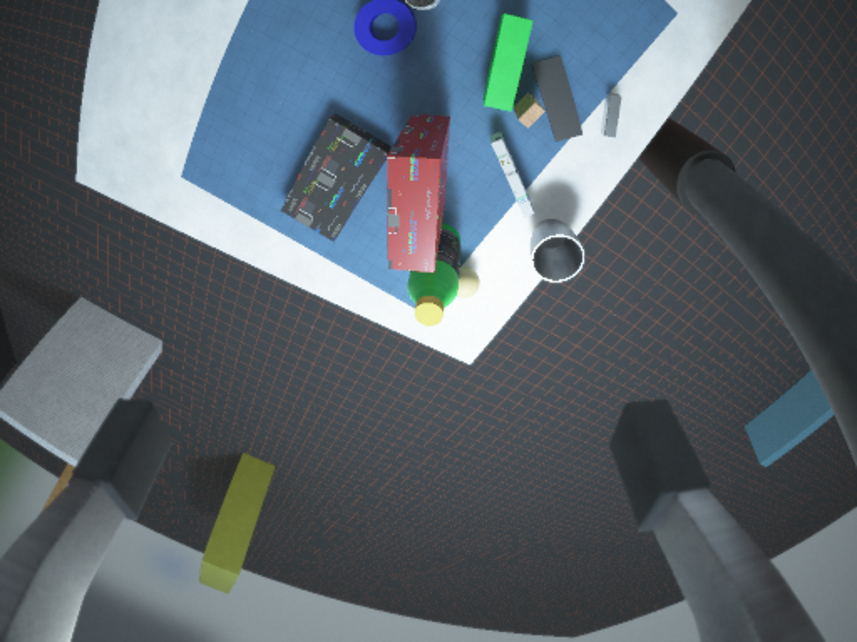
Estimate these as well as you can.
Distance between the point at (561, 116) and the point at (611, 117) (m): 0.058 m
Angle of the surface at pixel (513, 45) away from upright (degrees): 90 deg
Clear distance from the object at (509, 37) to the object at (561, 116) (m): 0.013 m
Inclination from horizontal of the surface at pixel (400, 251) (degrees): 0 deg
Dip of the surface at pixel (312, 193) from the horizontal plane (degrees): 0 deg
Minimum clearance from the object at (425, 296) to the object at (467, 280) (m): 0.010 m
